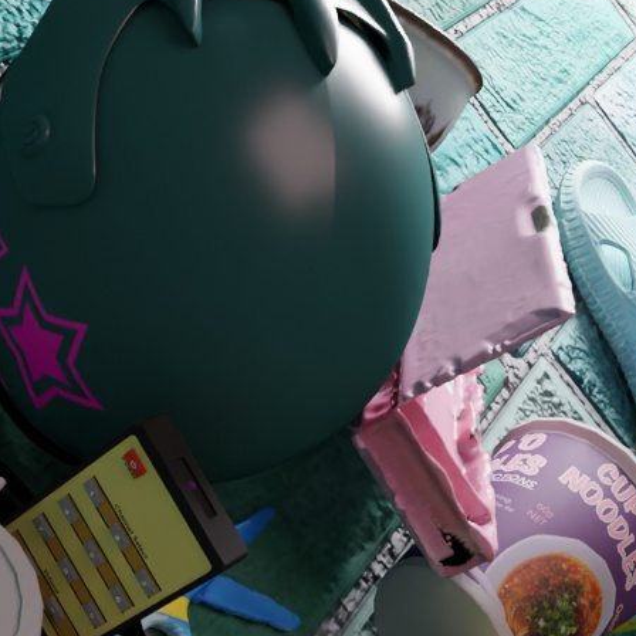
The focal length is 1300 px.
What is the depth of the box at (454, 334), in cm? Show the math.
Opposite edges: (539, 148), (413, 533)
True size ≈ 20.0 cm
Apparent size = √((539 - 413)² + (533 - 148)²) = 405 px
Depth = focal length × true size / apparent size = 1300 × 20.0 / 405 = 64.2 cm
